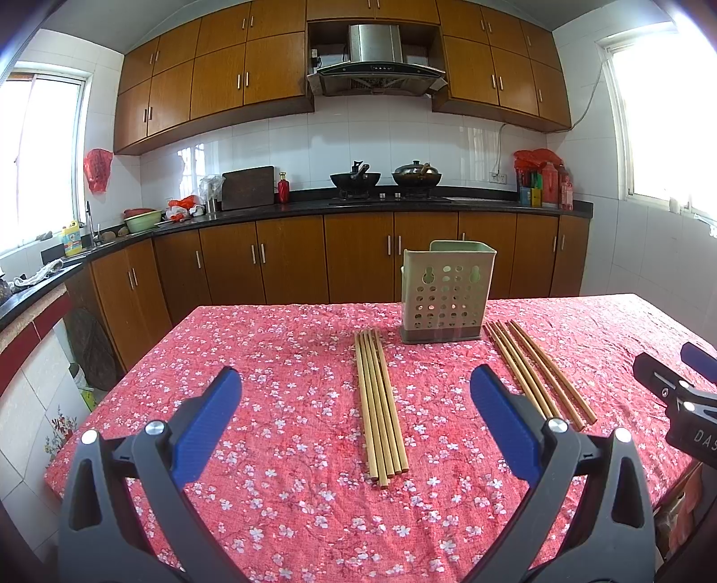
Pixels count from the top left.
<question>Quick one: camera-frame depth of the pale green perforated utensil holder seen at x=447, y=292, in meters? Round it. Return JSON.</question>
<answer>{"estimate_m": 0.4}</answer>
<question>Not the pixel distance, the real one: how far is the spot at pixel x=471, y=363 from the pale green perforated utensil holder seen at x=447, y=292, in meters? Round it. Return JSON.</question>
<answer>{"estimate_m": 0.1}</answer>
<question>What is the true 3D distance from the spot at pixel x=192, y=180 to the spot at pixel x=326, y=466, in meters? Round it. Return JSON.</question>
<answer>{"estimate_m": 2.3}</answer>
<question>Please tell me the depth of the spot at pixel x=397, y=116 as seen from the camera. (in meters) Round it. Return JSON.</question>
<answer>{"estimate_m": 1.7}</answer>
